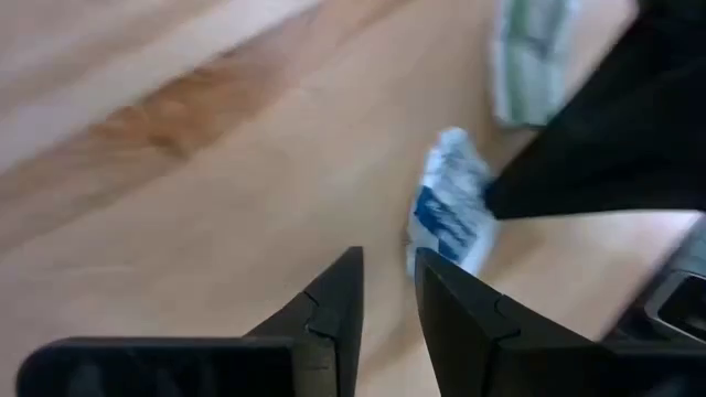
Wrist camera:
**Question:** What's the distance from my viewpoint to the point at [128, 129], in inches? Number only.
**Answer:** 3.0

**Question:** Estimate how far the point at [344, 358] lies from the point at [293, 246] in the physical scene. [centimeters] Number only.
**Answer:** 4.3

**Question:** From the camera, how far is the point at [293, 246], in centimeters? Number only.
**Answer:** 10.2

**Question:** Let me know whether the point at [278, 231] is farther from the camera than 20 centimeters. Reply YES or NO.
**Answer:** NO.

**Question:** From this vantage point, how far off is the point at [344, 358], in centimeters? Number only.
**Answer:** 6.5

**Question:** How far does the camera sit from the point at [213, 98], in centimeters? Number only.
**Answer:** 8.2

